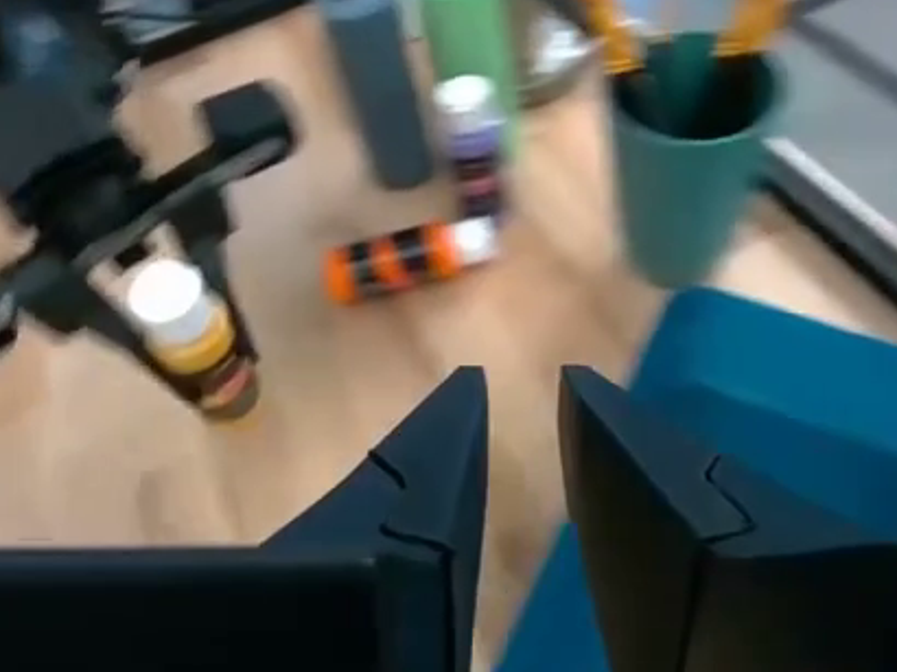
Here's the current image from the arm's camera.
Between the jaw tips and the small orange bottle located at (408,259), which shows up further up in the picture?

In the picture, the small orange bottle located at (408,259) appears further up.

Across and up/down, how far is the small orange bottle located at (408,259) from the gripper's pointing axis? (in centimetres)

It's 5 cm to the left and 8 cm down in the gripper's frame.

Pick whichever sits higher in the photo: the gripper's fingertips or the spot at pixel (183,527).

The gripper's fingertips are higher in the photo.

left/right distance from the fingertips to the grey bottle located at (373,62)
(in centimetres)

7 cm to the left, roughly.

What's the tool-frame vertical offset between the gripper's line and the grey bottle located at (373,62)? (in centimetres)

I'd say 3 cm up.

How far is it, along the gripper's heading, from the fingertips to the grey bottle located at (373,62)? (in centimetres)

Roughly 34 cm.

